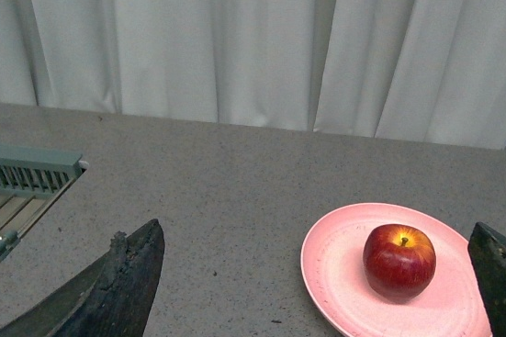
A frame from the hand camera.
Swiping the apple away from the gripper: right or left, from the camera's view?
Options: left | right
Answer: right
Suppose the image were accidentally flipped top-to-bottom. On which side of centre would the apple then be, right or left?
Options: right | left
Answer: right
